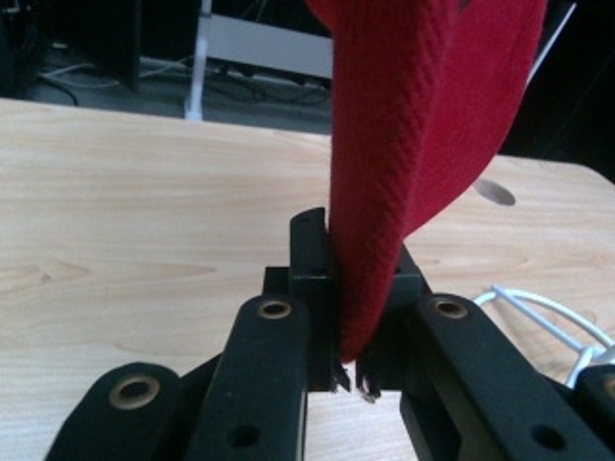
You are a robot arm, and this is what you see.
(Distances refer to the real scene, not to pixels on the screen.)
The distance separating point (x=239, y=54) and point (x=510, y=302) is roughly 143 centimeters.
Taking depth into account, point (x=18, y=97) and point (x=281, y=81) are 119 centimeters apart.
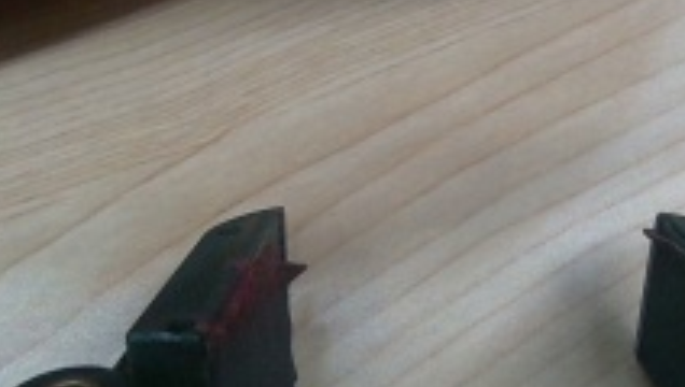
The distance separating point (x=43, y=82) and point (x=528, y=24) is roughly 9 centimeters.
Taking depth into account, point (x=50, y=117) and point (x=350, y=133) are 5 centimeters apart.
